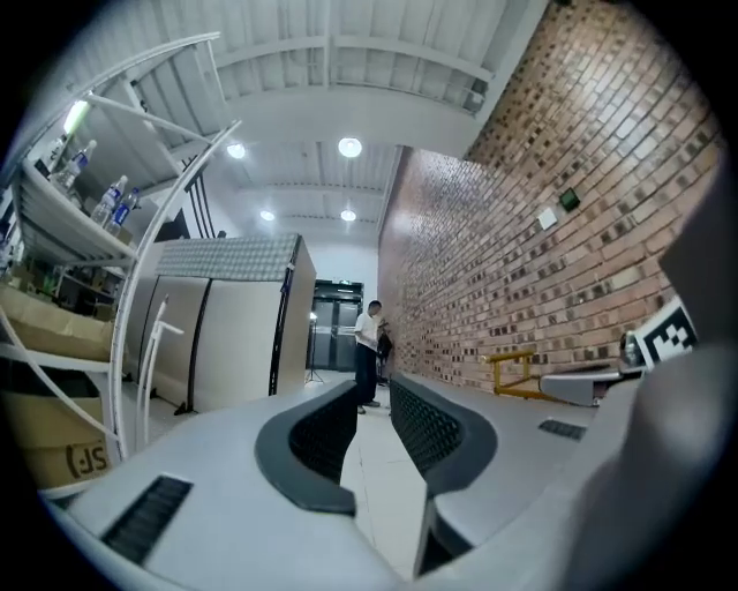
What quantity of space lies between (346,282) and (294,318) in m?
4.733

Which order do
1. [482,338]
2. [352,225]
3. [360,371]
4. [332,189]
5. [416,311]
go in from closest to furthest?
[482,338] < [360,371] < [416,311] < [332,189] < [352,225]

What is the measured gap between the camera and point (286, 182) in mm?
5097

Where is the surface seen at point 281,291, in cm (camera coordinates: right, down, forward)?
(-72.2, 0.2, 132.4)

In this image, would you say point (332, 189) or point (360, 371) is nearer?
point (360, 371)

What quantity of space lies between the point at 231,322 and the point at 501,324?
2045 mm

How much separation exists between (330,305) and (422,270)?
14.464 feet

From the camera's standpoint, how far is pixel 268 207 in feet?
19.516

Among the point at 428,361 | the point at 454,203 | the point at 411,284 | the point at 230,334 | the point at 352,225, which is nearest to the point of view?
the point at 230,334

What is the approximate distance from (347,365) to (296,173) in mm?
6544

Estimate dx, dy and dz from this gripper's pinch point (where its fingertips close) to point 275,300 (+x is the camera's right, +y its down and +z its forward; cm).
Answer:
(-78.6, 2.4, 120.0)

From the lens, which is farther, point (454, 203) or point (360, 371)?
point (360, 371)

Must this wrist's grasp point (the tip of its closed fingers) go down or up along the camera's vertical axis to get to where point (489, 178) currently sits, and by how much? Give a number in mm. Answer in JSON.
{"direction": "up", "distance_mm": 903}

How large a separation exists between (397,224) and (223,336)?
3.878 m

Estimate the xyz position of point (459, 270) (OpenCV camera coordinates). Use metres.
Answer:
(0.797, -0.185, 1.458)

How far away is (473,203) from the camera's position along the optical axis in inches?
48.99

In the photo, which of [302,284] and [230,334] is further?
[302,284]

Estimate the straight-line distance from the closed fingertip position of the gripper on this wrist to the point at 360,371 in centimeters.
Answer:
230.8

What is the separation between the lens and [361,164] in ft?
14.950

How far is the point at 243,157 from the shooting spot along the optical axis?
3821mm

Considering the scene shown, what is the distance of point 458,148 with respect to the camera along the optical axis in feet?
4.075

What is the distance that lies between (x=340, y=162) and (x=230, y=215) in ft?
13.538

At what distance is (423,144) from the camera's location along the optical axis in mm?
1278

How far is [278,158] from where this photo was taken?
4129 millimetres

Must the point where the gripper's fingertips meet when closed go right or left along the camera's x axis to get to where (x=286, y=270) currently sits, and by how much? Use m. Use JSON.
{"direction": "left", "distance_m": 0.722}

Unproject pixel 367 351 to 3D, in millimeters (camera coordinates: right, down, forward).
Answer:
(-47, 815, 2275)

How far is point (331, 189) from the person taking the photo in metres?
5.311
